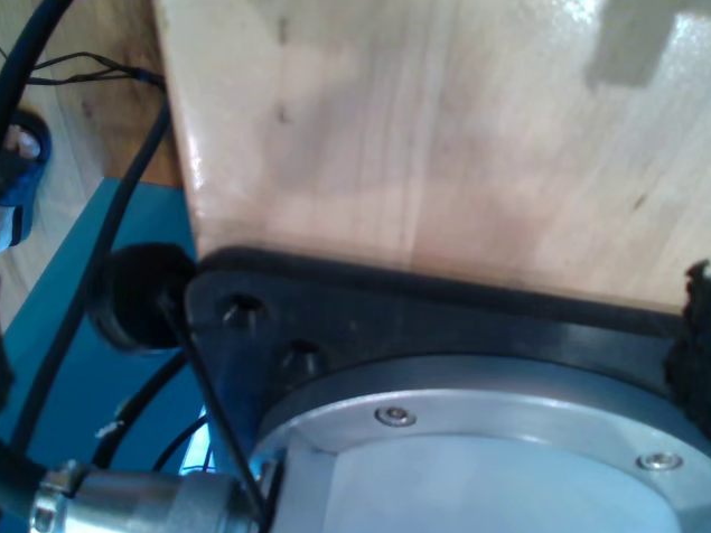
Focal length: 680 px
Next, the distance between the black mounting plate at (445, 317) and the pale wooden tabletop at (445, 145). roughly 1.5 in
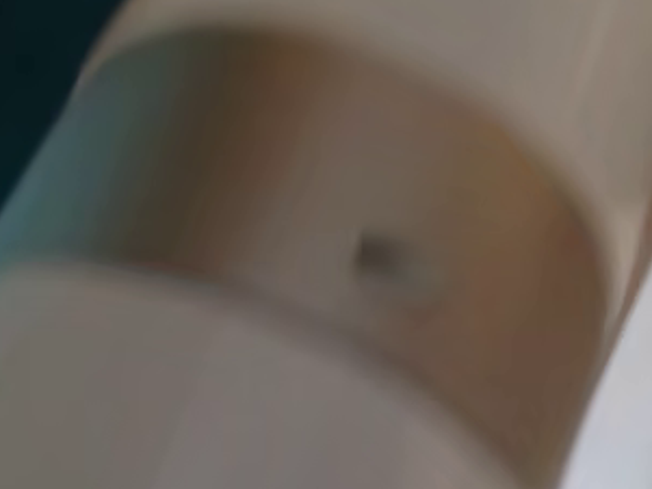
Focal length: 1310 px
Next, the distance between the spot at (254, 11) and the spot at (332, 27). roughly 0.4 in
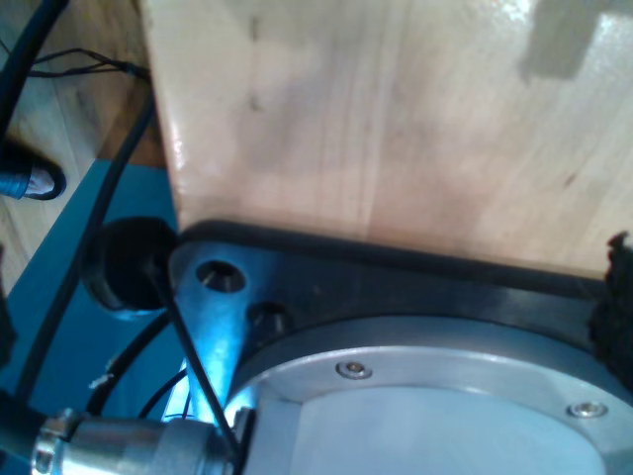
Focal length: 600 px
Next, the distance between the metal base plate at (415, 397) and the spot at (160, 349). roughly 33.0 in
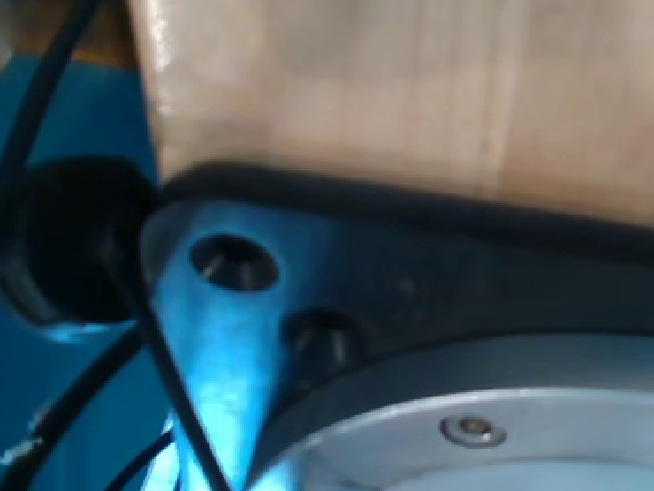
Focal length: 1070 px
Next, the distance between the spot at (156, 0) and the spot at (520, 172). roughly 1.8 in
